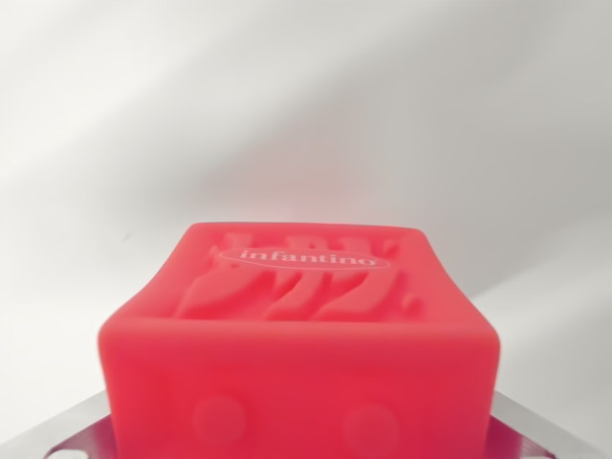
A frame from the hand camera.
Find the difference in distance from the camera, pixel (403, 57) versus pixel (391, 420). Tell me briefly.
Estimated 6 centimeters.
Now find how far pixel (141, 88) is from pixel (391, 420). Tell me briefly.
About 11 centimeters.
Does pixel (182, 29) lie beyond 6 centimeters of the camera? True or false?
True.
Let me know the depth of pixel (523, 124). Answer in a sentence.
It's about 14 centimeters away.
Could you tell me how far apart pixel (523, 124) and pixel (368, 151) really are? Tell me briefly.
approx 5 centimeters
